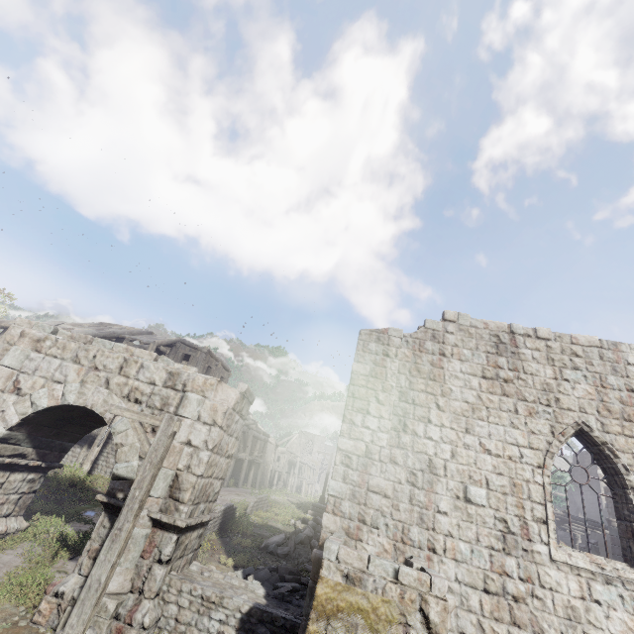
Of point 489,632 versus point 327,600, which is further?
point 489,632

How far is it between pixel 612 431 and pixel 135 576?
40.1 feet

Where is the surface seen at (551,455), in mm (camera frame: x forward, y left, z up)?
(8258, -6103, -3600)

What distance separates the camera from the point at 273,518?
18484 mm

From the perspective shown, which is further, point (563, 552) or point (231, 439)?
point (231, 439)

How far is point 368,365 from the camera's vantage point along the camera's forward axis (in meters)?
9.39

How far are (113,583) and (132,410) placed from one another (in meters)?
3.71

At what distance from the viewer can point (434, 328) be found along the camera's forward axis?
10.1m

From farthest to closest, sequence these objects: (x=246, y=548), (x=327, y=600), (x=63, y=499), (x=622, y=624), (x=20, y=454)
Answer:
(x=63, y=499) → (x=246, y=548) → (x=20, y=454) → (x=622, y=624) → (x=327, y=600)

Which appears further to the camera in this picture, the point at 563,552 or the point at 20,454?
the point at 20,454

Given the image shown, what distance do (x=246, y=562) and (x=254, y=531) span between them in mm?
4343

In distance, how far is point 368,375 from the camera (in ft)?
30.3

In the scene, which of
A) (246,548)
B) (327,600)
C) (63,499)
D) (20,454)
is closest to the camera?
(327,600)

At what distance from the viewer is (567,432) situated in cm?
845

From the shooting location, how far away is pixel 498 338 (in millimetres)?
9883

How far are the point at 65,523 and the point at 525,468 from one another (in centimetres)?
1446

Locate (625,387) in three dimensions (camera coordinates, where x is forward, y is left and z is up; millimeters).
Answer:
(8812, -8578, -1969)

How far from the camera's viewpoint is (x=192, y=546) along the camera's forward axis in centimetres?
871

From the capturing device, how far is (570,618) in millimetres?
6688

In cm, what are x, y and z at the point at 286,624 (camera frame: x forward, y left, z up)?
(693, 66, -672)

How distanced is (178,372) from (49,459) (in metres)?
5.41

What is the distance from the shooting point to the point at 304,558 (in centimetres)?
1257

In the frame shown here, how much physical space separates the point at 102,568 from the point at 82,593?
0.41 meters
